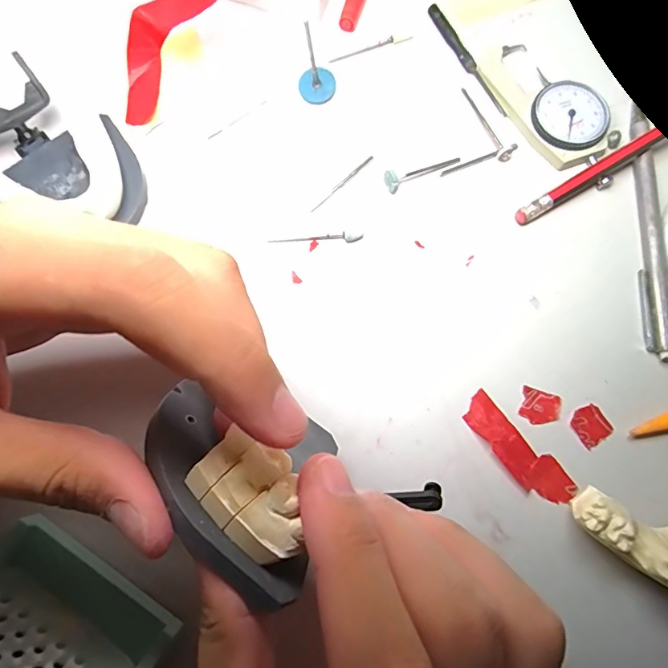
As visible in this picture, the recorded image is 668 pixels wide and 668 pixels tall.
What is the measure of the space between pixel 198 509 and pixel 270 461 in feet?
0.074

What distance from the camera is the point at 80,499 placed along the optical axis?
112 millimetres

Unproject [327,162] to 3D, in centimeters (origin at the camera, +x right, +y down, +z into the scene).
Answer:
(-0.3, -8.7, 23.2)

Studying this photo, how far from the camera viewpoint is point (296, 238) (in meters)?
0.221

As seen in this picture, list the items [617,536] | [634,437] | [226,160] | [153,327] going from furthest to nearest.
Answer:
1. [226,160]
2. [634,437]
3. [617,536]
4. [153,327]

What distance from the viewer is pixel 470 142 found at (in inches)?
9.25

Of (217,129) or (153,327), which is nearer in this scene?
(153,327)

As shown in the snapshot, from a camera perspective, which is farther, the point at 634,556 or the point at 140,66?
the point at 140,66

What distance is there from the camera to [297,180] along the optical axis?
0.754 ft

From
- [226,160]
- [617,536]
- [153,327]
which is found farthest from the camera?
[226,160]

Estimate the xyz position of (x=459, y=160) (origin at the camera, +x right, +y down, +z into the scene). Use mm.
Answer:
(64, -88, 233)

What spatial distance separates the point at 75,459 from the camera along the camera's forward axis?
0.112m

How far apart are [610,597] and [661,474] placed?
0.055 meters

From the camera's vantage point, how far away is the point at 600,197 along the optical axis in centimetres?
22.8

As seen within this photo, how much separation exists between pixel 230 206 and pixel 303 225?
0.037m

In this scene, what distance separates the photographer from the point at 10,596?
170mm

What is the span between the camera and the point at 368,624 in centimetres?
8.9

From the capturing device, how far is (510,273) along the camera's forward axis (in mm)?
220

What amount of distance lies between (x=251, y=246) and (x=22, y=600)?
16.8 centimetres

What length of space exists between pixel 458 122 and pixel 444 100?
15 mm

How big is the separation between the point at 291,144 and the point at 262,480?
0.182 meters

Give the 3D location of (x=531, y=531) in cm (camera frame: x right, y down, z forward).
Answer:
(8.2, 8.2, 19.1)

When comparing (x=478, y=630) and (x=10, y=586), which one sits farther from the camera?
(x=10, y=586)
